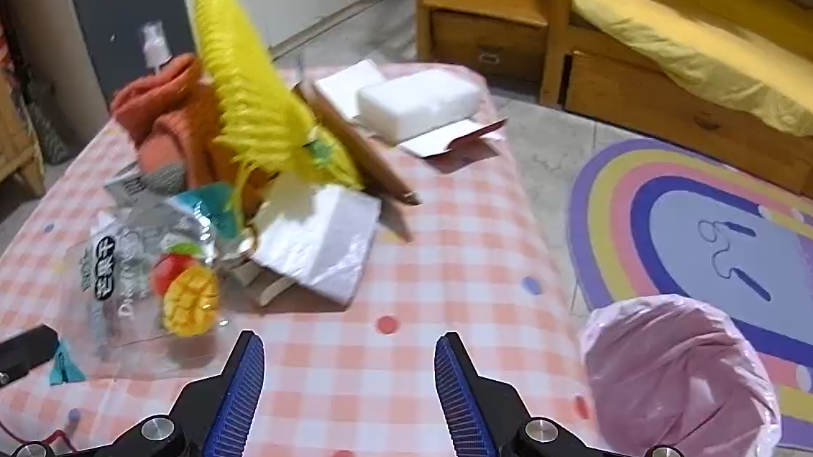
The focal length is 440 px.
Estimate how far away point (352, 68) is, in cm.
50.0
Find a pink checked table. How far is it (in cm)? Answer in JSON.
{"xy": [415, 266], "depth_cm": 27.3}
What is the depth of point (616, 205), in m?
0.914
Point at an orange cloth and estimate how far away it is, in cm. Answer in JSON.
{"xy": [171, 122], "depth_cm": 27.1}
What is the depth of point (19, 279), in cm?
29.2
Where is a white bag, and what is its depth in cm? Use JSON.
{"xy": [322, 244], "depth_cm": 25.6}
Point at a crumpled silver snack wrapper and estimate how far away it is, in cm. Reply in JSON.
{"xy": [142, 266], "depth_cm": 23.4}
